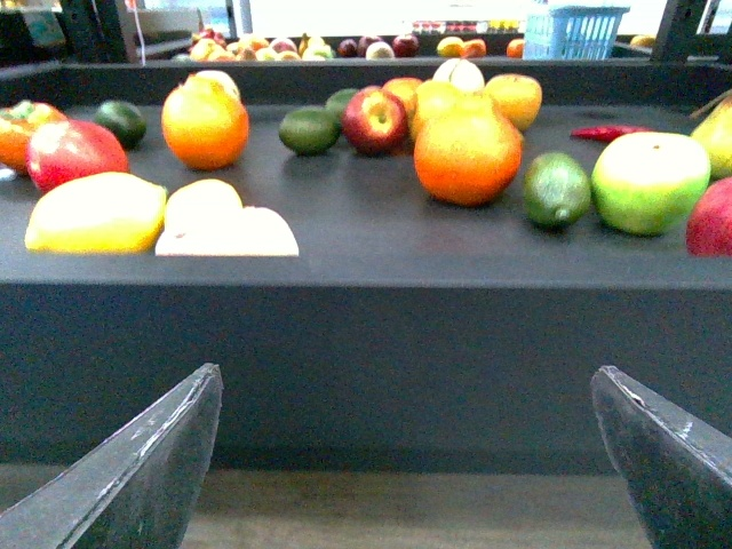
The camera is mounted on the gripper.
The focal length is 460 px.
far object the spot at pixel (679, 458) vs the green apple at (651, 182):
green apple at (651, 182)
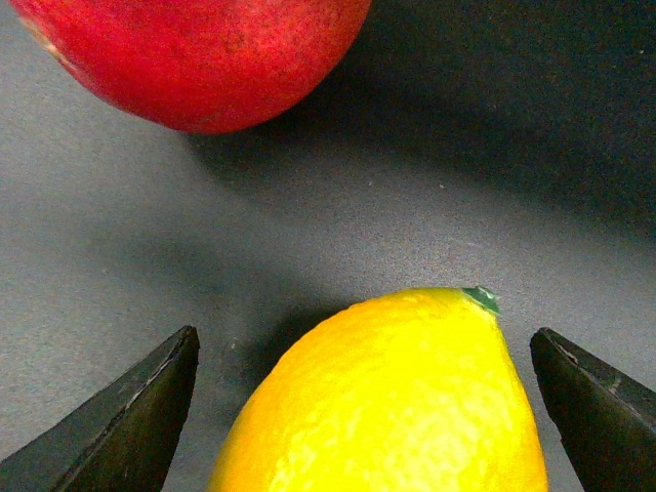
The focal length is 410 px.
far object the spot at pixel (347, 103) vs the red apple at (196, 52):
spot at pixel (347, 103)
